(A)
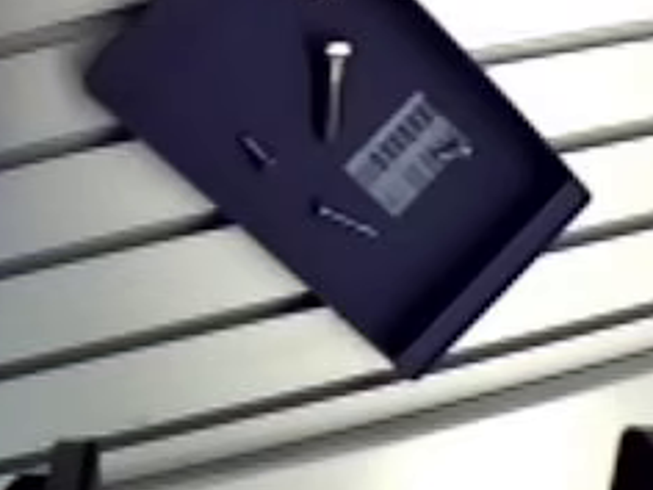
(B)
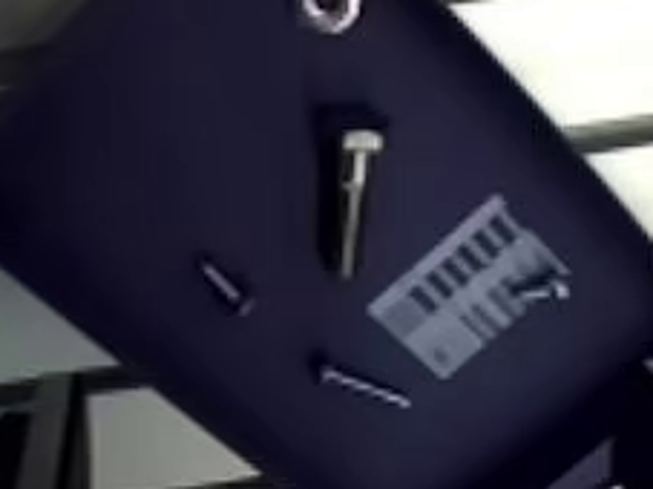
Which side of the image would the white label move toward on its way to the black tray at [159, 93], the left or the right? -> left
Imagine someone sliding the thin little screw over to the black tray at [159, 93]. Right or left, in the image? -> left
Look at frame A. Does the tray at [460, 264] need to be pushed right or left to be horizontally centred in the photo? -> left
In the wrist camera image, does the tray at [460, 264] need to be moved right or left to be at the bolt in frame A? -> left
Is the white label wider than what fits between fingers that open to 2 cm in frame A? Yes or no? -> Yes
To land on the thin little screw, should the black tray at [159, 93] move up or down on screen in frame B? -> down
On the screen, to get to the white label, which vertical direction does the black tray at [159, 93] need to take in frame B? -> down
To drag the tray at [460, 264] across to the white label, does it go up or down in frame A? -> up
